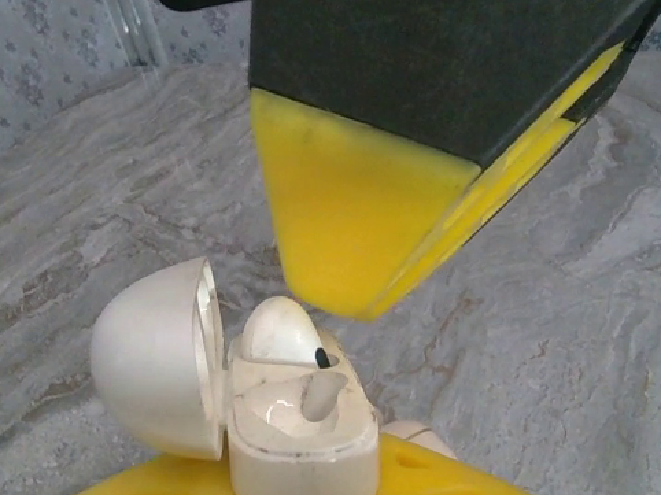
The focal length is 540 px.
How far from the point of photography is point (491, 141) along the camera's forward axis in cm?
6.9

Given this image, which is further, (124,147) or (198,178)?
(124,147)

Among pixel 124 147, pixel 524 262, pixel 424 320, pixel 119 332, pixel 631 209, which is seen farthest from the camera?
pixel 124 147

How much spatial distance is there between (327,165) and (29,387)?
0.305 meters

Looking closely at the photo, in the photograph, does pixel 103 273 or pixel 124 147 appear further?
pixel 124 147

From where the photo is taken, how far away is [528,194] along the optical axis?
388 mm

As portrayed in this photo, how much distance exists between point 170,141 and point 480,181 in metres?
0.501

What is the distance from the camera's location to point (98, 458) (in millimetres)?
264

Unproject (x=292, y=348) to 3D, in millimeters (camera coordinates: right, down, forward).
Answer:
(-6, 17, 87)

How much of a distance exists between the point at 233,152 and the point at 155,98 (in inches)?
7.81

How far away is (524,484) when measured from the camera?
0.231 m

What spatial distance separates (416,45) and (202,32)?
0.770 m

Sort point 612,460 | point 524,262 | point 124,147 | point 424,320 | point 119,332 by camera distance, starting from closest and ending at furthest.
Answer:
1. point 119,332
2. point 612,460
3. point 424,320
4. point 524,262
5. point 124,147

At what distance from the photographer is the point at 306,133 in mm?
77

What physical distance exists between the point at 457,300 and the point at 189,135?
0.338m

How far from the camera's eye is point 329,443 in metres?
0.064

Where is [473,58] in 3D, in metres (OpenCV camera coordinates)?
(0.017, -0.023, 0.068)

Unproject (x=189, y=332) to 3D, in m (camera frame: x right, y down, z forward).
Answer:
(-0.017, 0.010, 0.065)

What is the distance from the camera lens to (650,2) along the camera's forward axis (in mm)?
62

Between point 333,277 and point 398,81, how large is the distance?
3.4 centimetres

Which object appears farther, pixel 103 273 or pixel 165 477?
pixel 103 273

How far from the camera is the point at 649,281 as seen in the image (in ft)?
1.020

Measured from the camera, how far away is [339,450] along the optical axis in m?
0.063
